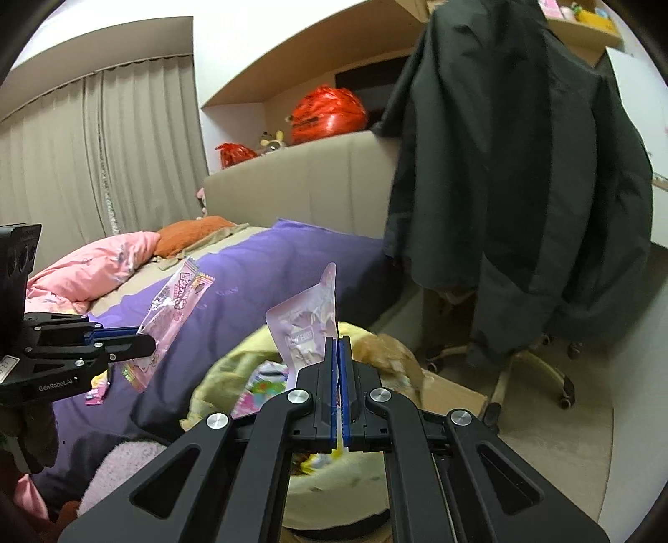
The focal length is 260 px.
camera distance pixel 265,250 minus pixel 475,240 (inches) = 14
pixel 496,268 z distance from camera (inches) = 14
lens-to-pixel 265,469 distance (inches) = 2
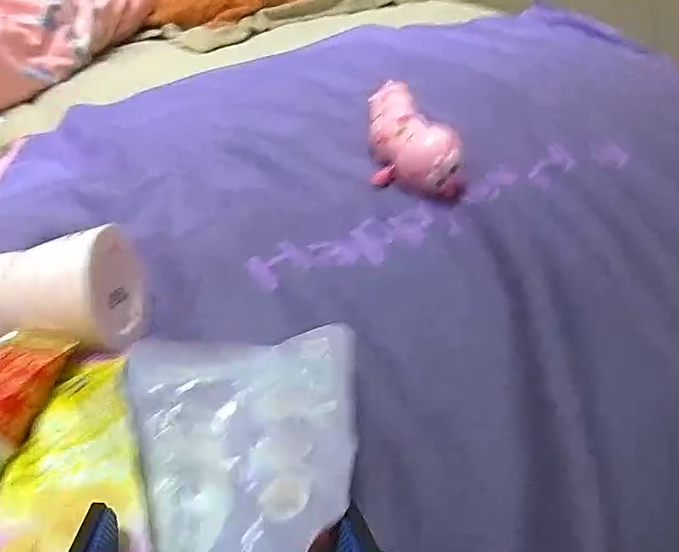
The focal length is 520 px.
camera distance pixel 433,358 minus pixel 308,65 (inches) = -12
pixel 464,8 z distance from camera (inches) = 31
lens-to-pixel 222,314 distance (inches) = 8
